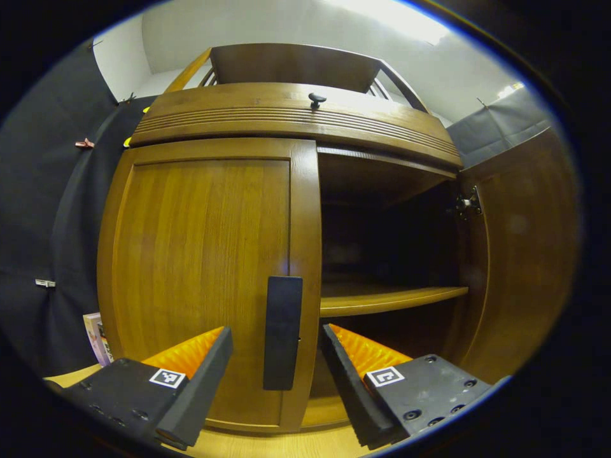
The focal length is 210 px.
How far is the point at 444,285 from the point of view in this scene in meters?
0.307

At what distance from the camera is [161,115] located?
21.7cm

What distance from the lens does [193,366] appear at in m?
0.075

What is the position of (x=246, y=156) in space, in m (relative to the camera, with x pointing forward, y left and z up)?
(0.220, 0.067, 0.099)

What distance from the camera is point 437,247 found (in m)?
0.349

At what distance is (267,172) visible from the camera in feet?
0.737

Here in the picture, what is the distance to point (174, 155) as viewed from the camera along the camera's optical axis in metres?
0.205

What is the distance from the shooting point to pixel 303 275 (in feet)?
0.672

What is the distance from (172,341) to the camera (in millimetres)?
163

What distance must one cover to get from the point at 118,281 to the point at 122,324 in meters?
0.066

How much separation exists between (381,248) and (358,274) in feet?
0.377

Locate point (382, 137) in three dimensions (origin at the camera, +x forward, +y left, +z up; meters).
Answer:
(0.261, -0.119, 0.154)

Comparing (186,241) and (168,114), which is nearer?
(186,241)

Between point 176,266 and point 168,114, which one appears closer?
point 176,266

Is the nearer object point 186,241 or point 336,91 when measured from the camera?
point 186,241

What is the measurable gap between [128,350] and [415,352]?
51.8 centimetres

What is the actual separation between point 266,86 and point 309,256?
1.053 ft

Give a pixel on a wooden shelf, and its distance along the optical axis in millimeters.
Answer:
[391,298], 255 millimeters
